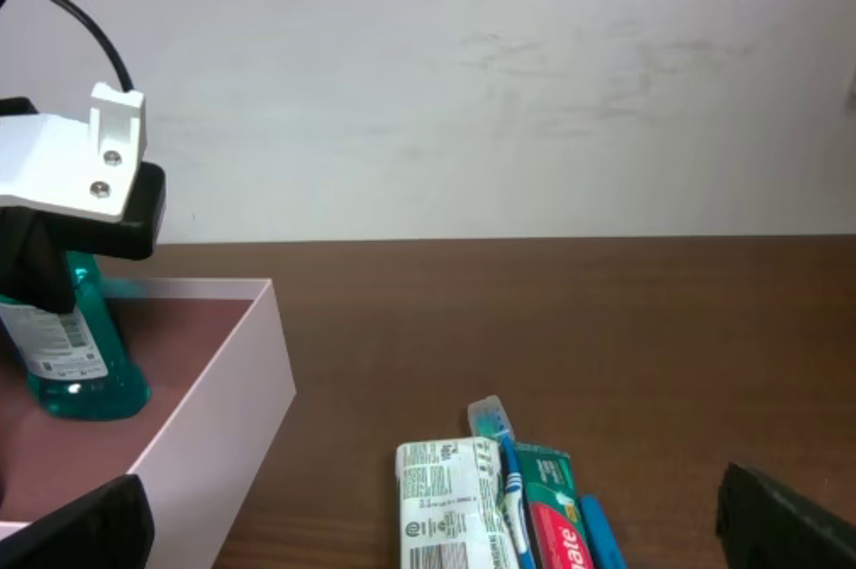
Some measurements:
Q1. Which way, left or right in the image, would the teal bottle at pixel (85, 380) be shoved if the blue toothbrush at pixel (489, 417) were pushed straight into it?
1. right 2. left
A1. 2

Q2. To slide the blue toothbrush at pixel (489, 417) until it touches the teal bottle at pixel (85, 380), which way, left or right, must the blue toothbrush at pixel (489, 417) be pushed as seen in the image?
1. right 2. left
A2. 2

